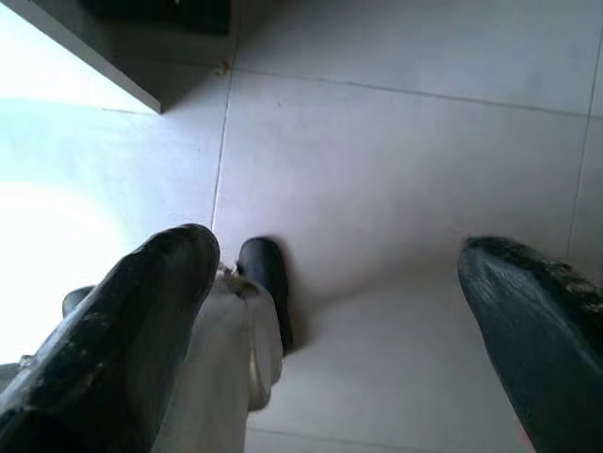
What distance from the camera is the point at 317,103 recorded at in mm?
624

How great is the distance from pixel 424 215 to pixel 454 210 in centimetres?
5.1

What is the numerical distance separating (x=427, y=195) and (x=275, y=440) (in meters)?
0.485

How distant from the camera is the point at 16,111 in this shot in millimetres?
612

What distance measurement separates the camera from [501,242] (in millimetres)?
85

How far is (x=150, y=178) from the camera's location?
2.046 ft

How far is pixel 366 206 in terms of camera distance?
63.0 cm

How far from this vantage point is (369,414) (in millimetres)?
648

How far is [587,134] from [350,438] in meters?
0.649

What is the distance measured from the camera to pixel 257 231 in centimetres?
63.1

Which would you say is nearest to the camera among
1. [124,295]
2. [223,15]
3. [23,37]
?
[124,295]

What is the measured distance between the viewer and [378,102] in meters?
0.625

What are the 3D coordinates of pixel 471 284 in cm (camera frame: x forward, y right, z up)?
(9.3, 4.2, -1.5)

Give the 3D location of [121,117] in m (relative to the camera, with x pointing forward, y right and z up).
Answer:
(0.618, -0.293, 0.173)

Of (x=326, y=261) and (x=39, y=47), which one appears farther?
(x=326, y=261)

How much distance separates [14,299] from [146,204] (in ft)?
0.880

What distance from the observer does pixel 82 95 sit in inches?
21.99

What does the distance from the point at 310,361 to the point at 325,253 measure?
185 mm

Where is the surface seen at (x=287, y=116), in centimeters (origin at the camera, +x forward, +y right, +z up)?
(62.4, -2.1, 17.5)

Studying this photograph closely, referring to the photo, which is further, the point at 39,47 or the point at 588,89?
the point at 588,89

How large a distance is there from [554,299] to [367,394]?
0.647 metres

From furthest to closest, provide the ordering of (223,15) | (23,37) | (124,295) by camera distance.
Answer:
(223,15), (23,37), (124,295)

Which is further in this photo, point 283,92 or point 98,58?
point 283,92
